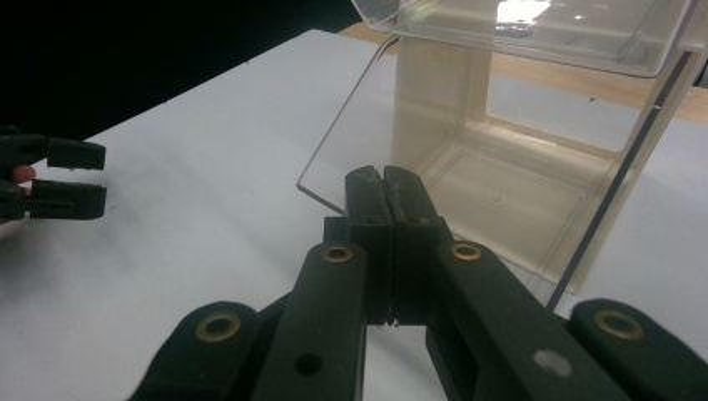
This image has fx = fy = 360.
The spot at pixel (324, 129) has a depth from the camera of 36.0 cm.
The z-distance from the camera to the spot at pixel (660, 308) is 19.2 cm.
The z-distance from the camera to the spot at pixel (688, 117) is 30.8 cm.
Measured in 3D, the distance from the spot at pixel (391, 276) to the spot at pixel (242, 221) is 21.8 cm.
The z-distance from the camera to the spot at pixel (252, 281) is 24.1 cm.
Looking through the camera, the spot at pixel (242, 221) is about 28.2 cm away.
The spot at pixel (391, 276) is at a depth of 8.6 cm.
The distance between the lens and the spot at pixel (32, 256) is 28.8 cm.
